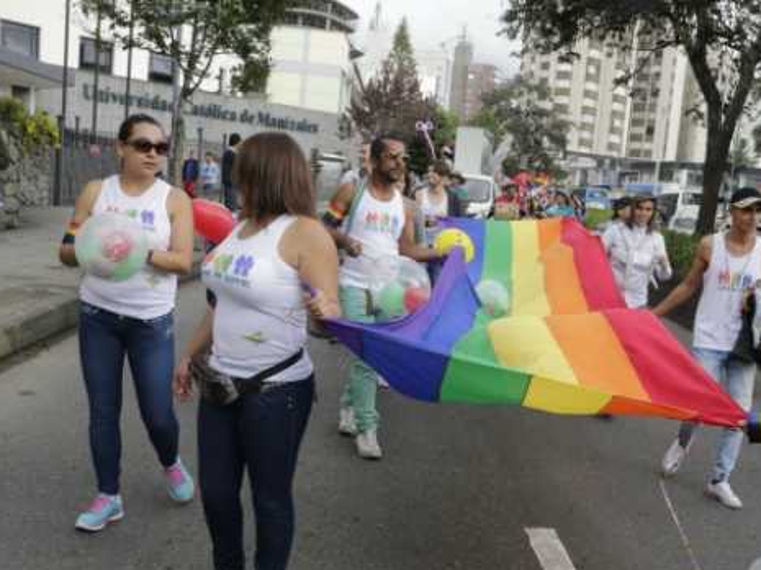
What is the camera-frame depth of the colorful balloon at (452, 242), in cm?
690.6
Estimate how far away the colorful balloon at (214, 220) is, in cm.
458.6
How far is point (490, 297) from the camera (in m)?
5.609
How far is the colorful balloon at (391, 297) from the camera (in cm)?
484.0
